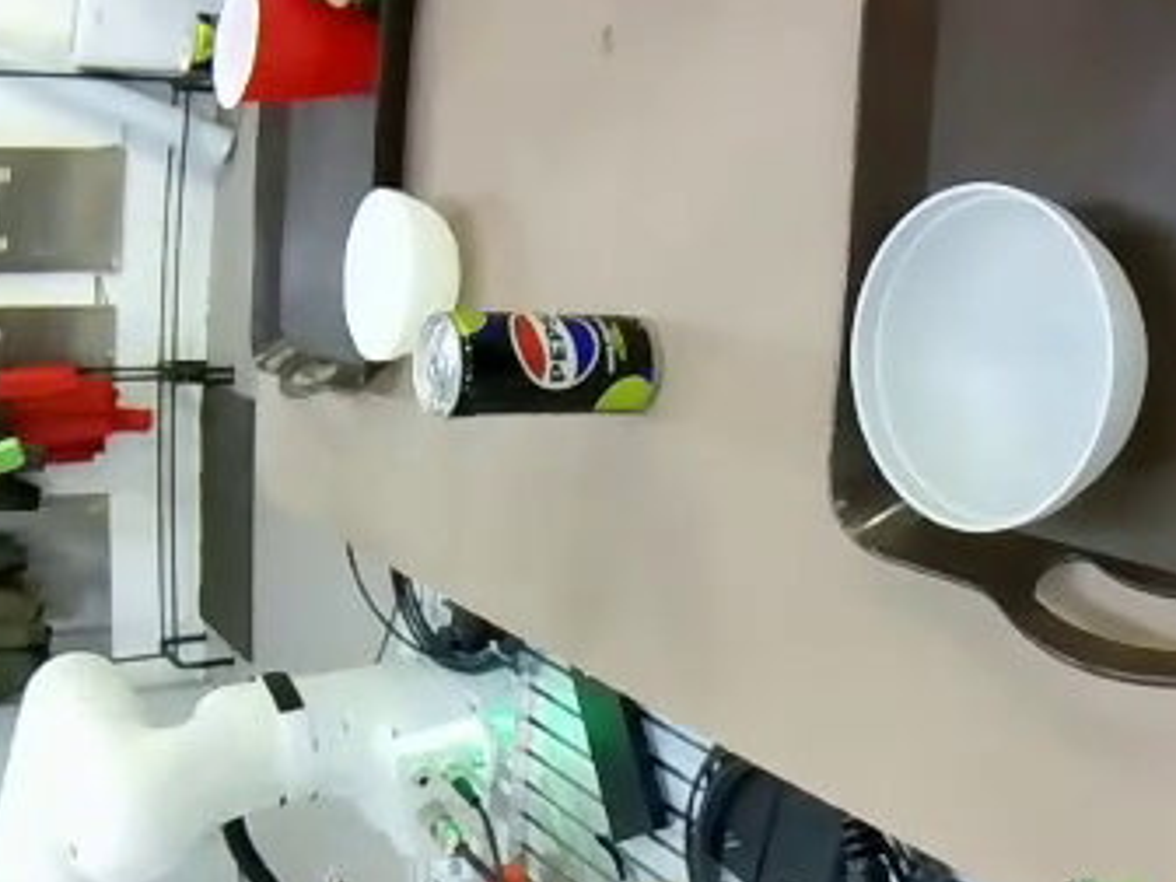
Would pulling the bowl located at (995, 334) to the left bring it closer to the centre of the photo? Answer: yes
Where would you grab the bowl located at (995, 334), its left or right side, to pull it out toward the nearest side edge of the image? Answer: right
